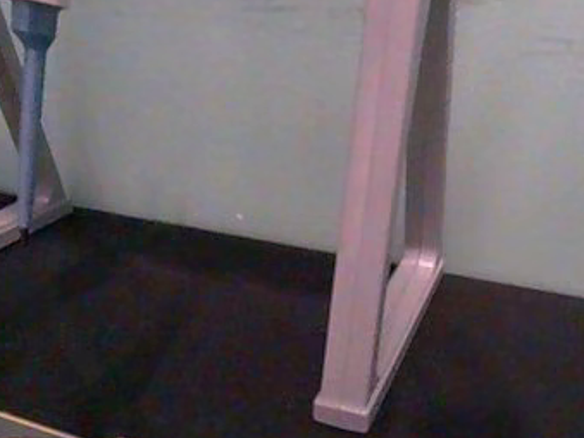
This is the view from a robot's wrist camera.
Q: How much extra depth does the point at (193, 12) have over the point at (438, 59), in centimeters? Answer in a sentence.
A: Measured from the camera, the point at (193, 12) sits behind the point at (438, 59) by 11.4 centimeters.
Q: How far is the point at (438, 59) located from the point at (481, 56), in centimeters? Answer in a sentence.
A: Measured in 3D, the distance from the point at (438, 59) to the point at (481, 56) is 6.7 centimeters.
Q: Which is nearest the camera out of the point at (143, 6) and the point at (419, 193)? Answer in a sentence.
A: In the depth comparison of the point at (143, 6) and the point at (419, 193), the closer one is the point at (419, 193).
